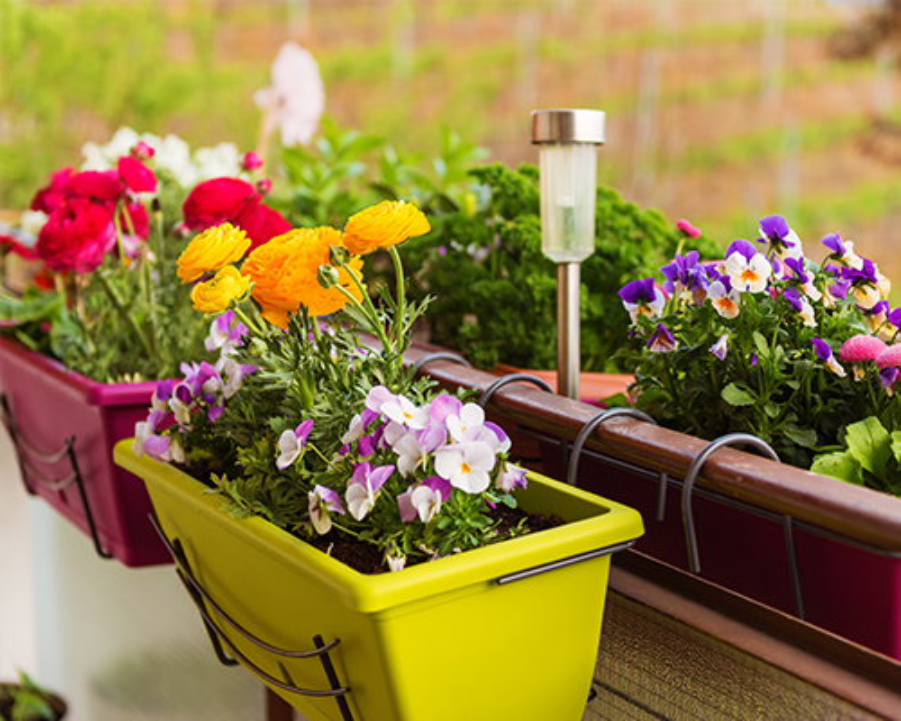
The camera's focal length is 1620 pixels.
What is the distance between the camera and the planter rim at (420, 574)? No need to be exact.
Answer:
I'd say 879 mm.
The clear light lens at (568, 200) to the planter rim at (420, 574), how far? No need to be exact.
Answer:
~363 mm
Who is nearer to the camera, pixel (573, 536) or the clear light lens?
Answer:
Pixel (573, 536) sits closer.
